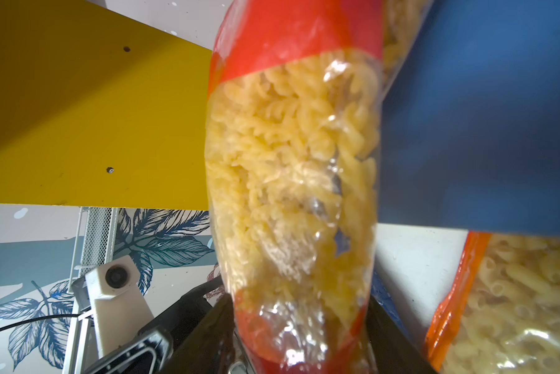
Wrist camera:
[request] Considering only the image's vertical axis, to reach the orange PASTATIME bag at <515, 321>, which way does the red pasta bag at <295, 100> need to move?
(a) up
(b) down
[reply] (b)
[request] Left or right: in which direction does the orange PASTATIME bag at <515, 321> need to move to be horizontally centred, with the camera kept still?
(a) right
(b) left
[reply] (b)
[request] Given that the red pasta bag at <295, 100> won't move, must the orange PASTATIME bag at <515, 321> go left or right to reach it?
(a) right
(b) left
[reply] (b)
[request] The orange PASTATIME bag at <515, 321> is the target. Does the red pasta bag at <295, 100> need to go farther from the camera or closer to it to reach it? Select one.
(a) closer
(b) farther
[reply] (b)
